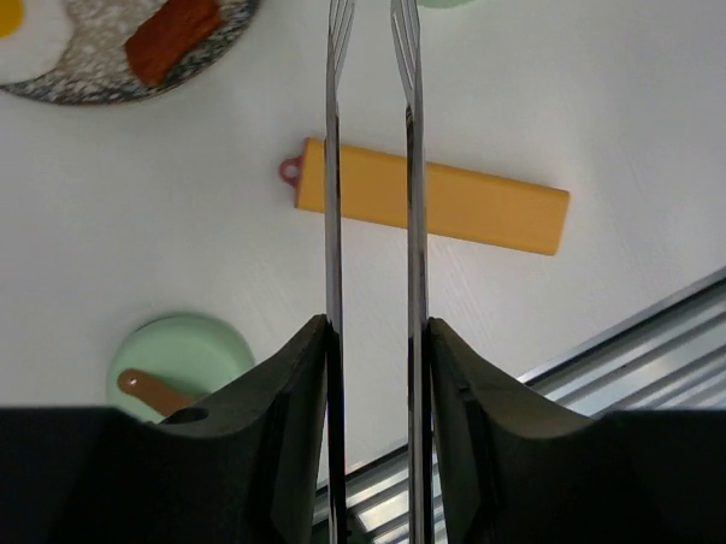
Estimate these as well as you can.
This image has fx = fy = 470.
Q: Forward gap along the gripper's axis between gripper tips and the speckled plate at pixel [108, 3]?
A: 25.3 cm
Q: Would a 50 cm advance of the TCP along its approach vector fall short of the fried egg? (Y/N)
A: N
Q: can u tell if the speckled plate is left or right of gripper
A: left
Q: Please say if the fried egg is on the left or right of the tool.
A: left
